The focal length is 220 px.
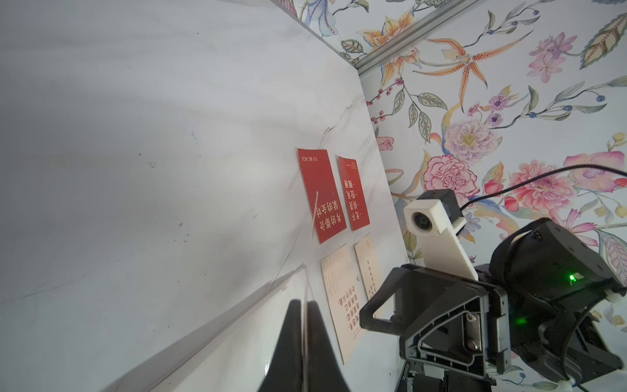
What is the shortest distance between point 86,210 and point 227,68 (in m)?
0.205

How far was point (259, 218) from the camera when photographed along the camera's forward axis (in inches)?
10.13

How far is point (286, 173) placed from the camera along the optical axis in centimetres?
31.3

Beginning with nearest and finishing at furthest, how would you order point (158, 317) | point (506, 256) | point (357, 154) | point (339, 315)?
point (158, 317) → point (506, 256) → point (339, 315) → point (357, 154)

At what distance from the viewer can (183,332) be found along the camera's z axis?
0.173 m

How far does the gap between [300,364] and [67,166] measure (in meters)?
0.186

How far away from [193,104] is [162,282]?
158mm

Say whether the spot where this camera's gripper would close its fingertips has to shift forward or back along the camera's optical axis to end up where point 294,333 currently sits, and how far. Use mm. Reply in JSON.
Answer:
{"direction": "back", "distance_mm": 21}

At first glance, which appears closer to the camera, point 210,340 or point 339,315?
point 210,340

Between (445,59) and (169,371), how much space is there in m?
0.820

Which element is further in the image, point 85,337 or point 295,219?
point 295,219

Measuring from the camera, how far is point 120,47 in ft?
0.601

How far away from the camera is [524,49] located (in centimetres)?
53.1

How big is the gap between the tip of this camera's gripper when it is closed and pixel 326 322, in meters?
0.245

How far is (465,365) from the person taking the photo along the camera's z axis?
169mm

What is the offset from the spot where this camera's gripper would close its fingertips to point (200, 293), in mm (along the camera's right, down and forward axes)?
(-94, 32, 94)

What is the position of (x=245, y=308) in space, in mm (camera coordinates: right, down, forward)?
(-65, 109, 218)

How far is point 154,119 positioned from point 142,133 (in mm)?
17

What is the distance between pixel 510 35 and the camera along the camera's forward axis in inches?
21.35

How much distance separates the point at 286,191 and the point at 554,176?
0.655 m

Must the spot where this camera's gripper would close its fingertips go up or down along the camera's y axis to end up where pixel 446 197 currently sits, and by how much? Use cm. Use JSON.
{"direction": "up", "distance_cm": 4.5}

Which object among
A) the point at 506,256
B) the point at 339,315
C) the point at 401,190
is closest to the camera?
the point at 506,256

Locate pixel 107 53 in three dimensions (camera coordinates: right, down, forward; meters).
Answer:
(-0.163, -0.103, 0.175)

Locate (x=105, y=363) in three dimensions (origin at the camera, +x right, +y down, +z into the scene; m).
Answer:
(-0.128, 0.101, 0.137)

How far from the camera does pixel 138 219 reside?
166 mm

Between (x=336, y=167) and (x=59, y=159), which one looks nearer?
(x=59, y=159)

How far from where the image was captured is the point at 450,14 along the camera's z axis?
592 mm
